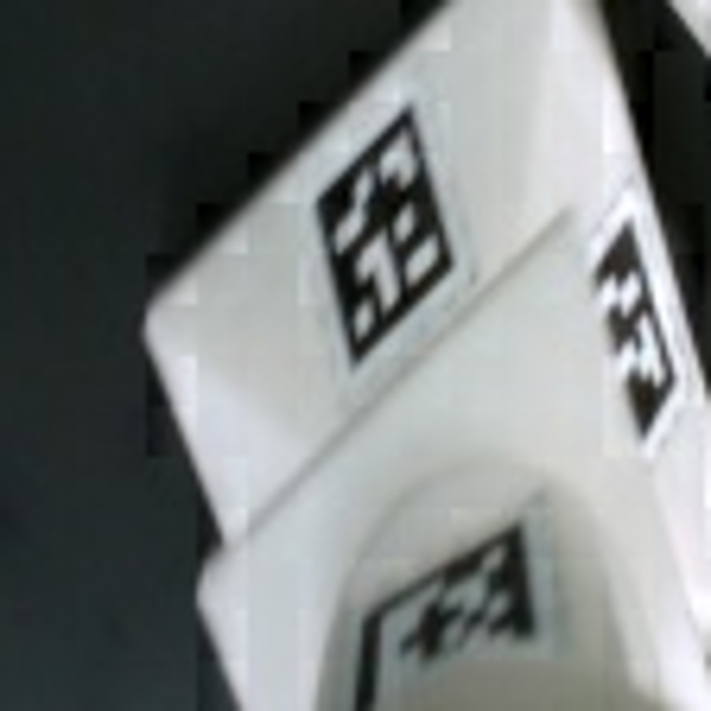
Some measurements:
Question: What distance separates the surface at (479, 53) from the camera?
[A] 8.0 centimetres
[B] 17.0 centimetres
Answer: [B]

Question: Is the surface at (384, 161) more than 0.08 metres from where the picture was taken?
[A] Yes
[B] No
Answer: [A]

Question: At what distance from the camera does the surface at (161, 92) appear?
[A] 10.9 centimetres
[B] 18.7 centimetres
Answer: [B]

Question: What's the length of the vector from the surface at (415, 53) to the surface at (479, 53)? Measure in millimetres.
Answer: 11 millimetres

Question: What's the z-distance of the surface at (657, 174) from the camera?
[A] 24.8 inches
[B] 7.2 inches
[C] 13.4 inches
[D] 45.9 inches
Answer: [B]

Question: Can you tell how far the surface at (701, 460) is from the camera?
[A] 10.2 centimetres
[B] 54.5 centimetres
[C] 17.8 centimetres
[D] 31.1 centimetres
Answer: [C]

